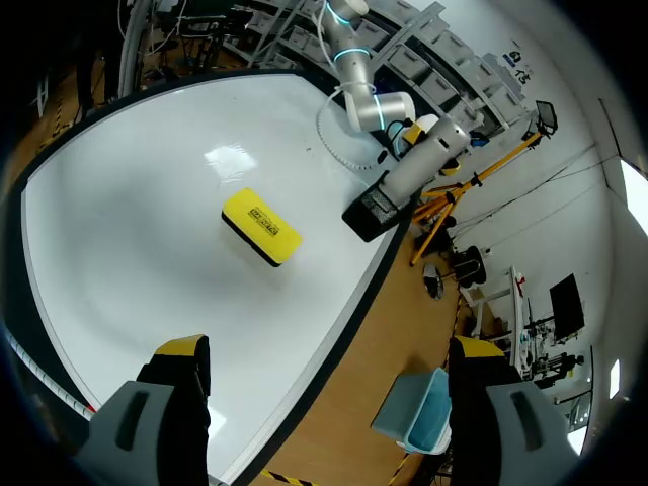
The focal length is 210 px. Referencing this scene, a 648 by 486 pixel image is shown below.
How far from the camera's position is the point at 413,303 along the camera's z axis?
1.619 meters

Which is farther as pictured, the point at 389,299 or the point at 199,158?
the point at 389,299

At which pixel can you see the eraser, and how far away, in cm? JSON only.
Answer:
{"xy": [261, 227], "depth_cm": 25.7}

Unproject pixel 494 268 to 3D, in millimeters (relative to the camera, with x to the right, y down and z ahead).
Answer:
(2266, 286, 2276)

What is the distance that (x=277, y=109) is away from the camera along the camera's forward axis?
42.2 centimetres

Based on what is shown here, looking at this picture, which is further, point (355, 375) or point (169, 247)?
point (355, 375)

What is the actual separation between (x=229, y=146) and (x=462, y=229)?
8.800 feet

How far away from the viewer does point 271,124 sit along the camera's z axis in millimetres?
389

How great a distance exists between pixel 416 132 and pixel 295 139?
26.1 cm

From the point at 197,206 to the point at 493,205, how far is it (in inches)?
104.47

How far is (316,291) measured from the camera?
294mm

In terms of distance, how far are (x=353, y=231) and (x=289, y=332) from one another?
0.703 feet

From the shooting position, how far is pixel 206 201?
0.830 feet

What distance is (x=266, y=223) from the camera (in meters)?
0.263

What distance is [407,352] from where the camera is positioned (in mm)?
1370

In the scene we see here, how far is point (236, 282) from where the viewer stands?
23.8 cm

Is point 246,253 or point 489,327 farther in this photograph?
point 489,327

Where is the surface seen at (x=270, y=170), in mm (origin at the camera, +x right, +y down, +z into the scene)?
(-99, -131, 337)
